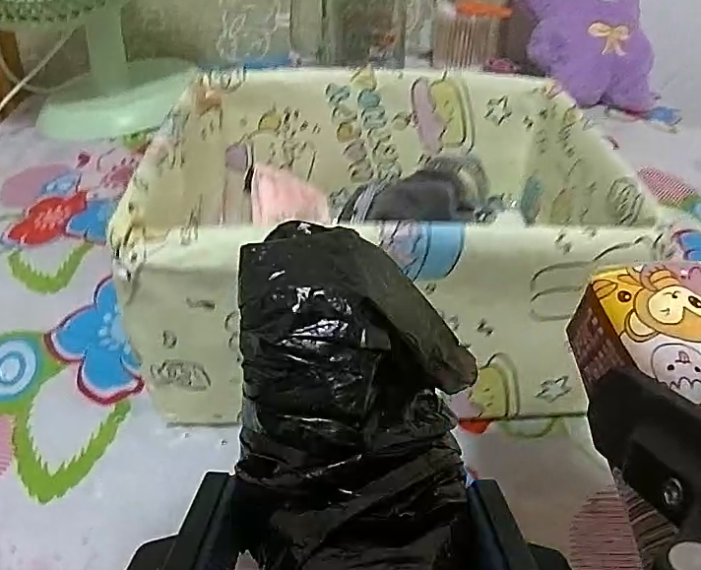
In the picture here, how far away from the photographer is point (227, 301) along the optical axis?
0.190 meters

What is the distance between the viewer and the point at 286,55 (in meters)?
0.630

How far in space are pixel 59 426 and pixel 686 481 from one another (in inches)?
9.63

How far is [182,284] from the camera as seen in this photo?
184 millimetres

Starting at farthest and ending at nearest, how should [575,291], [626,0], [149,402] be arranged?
[626,0]
[149,402]
[575,291]

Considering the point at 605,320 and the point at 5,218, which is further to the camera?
the point at 5,218

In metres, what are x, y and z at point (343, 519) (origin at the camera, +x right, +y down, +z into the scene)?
(-0.001, 0.038, 0.094)

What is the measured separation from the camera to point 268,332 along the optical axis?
98 mm

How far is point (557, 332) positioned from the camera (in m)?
0.209

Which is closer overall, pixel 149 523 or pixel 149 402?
pixel 149 523

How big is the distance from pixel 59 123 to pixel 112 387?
0.331 m

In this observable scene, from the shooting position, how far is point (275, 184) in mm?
286

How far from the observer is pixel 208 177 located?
293mm

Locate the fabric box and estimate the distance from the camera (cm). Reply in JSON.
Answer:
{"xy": [183, 323], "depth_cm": 19.4}

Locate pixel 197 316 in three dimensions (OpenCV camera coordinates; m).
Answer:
(-0.050, 0.010, 0.193)

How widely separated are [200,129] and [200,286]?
0.429ft

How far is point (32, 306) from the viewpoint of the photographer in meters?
0.303

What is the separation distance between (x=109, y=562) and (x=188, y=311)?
0.099 metres
